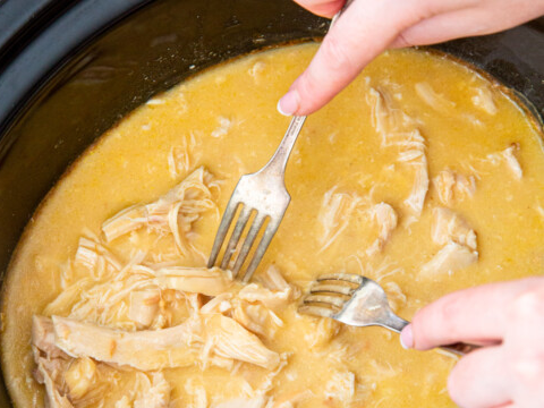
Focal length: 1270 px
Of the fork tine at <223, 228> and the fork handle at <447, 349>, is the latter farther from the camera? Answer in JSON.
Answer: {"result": false}
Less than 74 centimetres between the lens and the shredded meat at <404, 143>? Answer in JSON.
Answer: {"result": true}
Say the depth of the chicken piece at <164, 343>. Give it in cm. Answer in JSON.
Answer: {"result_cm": 55.9}
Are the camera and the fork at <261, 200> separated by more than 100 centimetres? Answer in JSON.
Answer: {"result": false}
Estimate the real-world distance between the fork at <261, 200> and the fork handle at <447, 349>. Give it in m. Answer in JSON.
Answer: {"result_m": 0.118}
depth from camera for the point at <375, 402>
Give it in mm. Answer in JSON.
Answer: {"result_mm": 561}
